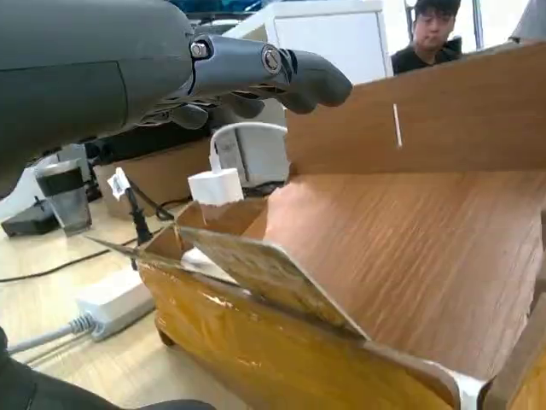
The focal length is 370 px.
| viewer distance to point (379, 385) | 0.104m |
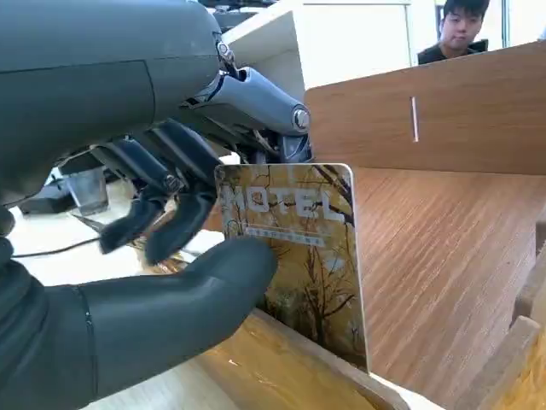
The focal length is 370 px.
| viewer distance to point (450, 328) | 0.142m |
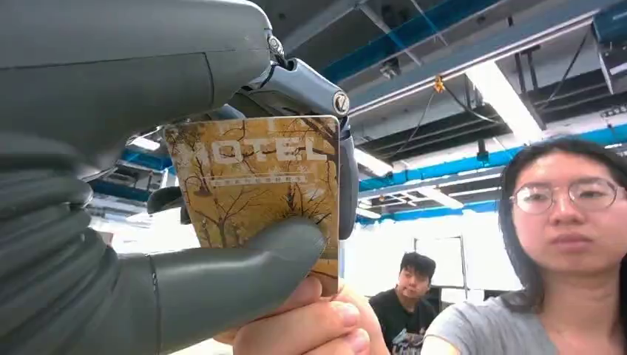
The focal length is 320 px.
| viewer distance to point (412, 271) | 1.766m |
